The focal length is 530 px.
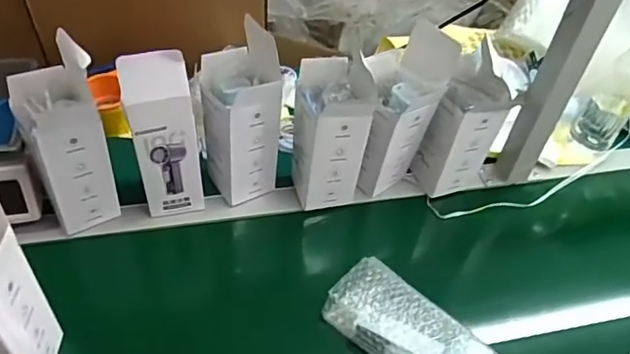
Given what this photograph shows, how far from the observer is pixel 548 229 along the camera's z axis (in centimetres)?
102.8

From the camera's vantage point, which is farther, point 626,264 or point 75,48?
point 626,264

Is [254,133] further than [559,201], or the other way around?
[559,201]

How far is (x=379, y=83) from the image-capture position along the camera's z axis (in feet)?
2.268

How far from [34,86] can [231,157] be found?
9.25 inches

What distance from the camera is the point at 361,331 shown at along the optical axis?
23.29 inches

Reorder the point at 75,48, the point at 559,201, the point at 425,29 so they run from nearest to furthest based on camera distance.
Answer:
the point at 75,48 < the point at 425,29 < the point at 559,201

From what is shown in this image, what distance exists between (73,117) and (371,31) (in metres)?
1.340

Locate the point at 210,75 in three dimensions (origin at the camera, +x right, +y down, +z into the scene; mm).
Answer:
(-128, -125, 651)

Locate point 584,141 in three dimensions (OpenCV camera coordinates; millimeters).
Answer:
(430, -56, 846)

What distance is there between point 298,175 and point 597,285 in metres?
0.820

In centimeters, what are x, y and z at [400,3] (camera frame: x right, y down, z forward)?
(27.6, -56.1, 171.9)

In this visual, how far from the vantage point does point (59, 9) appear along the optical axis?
855mm

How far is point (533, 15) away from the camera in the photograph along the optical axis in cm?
89.2

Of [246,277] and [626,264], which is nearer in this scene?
[246,277]

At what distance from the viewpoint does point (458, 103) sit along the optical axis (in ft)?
2.312

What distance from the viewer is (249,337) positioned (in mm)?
803

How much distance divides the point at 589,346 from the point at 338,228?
359 millimetres

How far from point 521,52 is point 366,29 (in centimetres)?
83.5

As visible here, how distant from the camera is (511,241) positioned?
1026 millimetres

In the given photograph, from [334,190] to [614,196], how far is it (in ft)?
2.053

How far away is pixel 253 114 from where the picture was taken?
2.107 ft

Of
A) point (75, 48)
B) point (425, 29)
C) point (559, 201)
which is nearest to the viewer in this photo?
point (75, 48)
